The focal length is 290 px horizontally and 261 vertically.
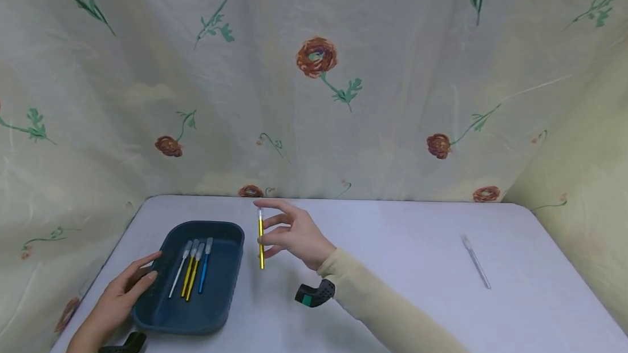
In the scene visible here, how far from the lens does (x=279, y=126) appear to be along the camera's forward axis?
2.009 feet

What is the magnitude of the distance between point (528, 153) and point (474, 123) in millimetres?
181

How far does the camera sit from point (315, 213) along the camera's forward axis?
2.420 feet

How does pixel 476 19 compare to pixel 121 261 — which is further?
pixel 121 261

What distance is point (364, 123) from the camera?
62.0cm

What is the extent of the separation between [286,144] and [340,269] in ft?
1.133

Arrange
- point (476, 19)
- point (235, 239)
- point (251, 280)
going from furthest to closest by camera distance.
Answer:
point (235, 239), point (251, 280), point (476, 19)

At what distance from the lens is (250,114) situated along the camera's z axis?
0.592m

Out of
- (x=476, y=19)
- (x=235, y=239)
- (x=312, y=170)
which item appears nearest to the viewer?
(x=476, y=19)

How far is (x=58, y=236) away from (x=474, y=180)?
2.778ft

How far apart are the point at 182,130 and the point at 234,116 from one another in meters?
0.130

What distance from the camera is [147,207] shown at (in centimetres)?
72.5

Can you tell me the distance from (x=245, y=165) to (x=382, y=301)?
459 mm

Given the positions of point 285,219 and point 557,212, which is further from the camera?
point 557,212

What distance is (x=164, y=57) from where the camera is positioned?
1.610ft

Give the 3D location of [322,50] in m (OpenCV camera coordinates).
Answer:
(0.012, -0.233, 0.490)

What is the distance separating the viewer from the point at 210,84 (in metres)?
0.526

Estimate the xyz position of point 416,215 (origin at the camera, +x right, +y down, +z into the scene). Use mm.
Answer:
(252, 107, 735)

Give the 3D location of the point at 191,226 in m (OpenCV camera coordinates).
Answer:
(-0.273, 0.123, 0.626)

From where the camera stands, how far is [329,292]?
400mm

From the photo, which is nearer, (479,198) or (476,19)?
(476,19)

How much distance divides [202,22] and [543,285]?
822 millimetres

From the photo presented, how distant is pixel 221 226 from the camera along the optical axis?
2.077ft
